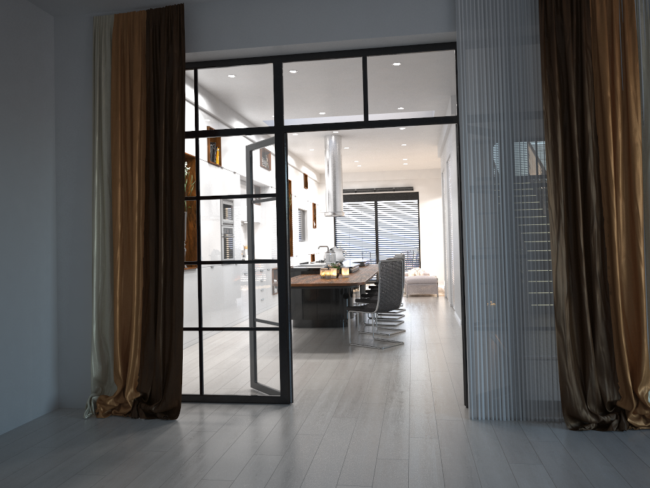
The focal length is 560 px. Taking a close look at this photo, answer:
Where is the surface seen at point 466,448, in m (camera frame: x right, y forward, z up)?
(0.84, 3.32, -1.29)

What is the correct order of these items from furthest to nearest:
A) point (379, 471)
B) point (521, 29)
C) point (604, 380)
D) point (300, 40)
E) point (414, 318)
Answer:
point (414, 318) > point (300, 40) > point (521, 29) > point (604, 380) > point (379, 471)

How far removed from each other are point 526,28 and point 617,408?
2599 millimetres

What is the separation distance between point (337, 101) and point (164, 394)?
2.52m

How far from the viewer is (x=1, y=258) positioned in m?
3.82

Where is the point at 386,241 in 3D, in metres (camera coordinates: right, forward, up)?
(1.86, 17.10, -0.38)

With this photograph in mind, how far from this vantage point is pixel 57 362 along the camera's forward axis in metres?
4.39

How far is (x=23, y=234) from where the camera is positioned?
4045 millimetres

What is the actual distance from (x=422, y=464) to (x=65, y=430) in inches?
95.1

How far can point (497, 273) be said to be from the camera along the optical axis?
3865 mm

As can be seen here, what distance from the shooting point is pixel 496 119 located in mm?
3899

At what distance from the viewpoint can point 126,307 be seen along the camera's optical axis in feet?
13.8

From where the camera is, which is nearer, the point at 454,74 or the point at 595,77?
the point at 595,77

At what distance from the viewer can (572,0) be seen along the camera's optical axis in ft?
12.4

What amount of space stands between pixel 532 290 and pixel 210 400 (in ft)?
8.40

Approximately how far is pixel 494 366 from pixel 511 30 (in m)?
2.31

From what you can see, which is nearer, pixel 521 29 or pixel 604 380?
pixel 604 380

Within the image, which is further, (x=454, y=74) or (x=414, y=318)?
(x=414, y=318)

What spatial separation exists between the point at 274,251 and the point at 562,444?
2349 millimetres

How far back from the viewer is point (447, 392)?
4.55 metres

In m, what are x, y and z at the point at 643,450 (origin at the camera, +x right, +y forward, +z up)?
(1.82, 3.22, -1.26)

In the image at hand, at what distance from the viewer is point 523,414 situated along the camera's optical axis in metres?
3.80

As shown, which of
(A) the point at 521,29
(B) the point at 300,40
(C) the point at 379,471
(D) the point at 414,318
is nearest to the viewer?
(C) the point at 379,471
